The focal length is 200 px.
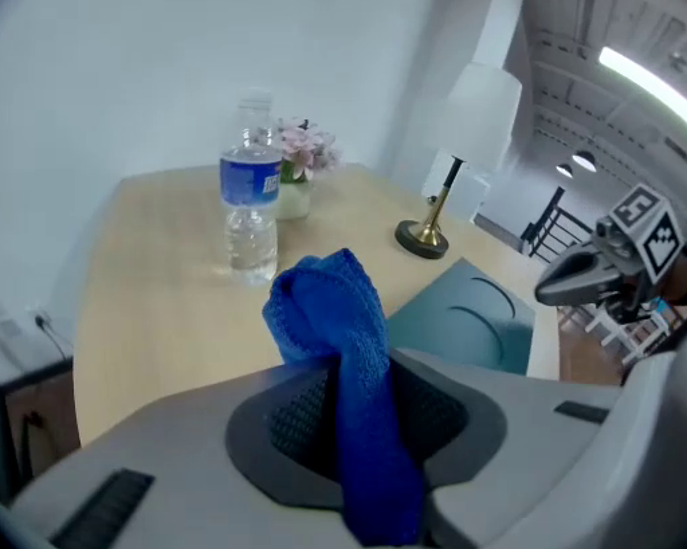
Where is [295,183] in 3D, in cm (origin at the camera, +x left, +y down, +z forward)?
(9.4, -17.4, 36.2)

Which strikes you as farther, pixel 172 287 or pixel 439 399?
pixel 172 287

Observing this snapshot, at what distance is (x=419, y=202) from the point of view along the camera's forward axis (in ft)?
2.294

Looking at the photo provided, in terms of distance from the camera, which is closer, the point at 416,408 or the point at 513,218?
the point at 416,408

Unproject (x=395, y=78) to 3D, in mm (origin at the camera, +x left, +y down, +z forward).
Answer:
(-243, -965, 713)

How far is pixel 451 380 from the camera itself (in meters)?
0.068

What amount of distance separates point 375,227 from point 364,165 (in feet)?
2.129

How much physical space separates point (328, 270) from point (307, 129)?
33.0 cm

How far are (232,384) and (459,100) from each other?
1.469 ft

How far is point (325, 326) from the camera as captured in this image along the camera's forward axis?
105mm

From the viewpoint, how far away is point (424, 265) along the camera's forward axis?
0.396 meters

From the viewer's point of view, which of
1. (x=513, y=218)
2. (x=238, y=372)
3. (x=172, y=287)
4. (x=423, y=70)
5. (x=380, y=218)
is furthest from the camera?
(x=513, y=218)

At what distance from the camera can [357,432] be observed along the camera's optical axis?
0.085 m

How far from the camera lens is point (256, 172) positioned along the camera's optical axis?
17.1 centimetres

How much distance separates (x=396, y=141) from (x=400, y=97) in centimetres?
25.8

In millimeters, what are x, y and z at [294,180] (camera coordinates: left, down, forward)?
(95, -176, 355)

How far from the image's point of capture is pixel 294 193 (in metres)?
0.374

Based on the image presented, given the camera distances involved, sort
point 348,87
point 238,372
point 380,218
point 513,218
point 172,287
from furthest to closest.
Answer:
1. point 513,218
2. point 348,87
3. point 380,218
4. point 172,287
5. point 238,372

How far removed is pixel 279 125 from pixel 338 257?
12.87 inches

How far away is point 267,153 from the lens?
0.564 ft

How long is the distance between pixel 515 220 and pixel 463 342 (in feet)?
16.715

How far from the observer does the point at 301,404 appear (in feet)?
0.240

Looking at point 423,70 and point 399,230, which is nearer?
point 399,230
